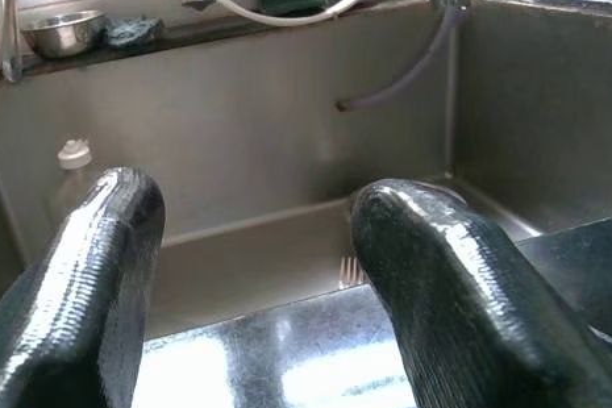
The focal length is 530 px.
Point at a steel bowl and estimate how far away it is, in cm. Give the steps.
Pixel: (73, 33)
Opposite edges: (27, 43), (105, 28)
Span in pixels = sqrt((105 - 27)^2 + (43 - 28)^2) = 79 px
Real span: about 7.6 cm
Depth = focal length * real span / span in pixels = 530 * 7.6 / 79 = 51.0 cm
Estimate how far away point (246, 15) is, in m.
0.513
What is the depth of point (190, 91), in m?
0.547
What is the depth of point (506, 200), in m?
0.554
